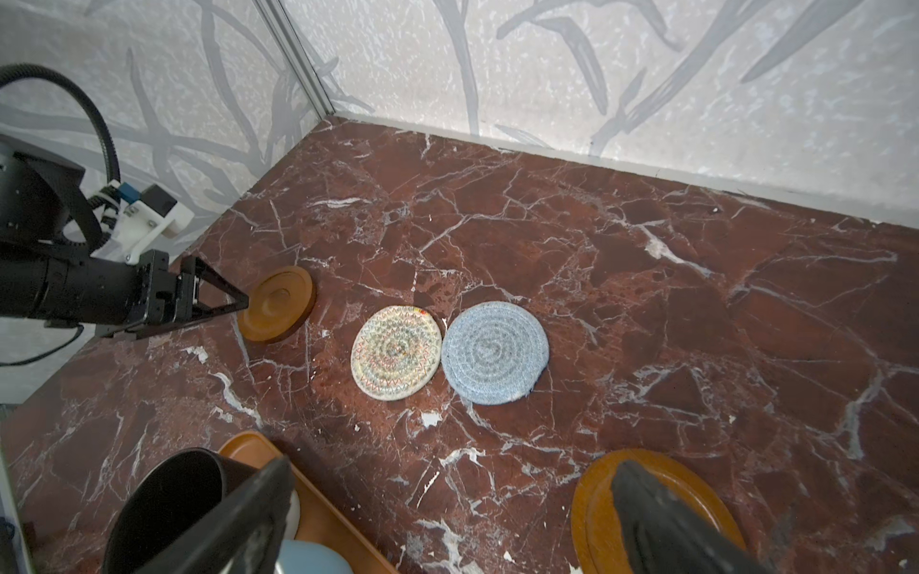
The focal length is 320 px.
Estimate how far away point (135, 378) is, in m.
0.442
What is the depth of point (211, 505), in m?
0.274
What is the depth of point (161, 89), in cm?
52.9
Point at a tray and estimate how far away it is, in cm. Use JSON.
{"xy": [327, 529], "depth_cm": 28.6}
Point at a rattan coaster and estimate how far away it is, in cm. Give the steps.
Position in the image: (397, 343)
Edge pixels: (396, 305), (396, 399)
Apparent span = 399 − 305 = 94 px
Actual span ≈ 10.2 cm
Depth = focal length × actual span ÷ apparent span = 320 × 10.2 ÷ 94 = 34.7 cm
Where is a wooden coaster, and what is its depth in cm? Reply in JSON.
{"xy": [282, 297], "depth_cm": 43.7}
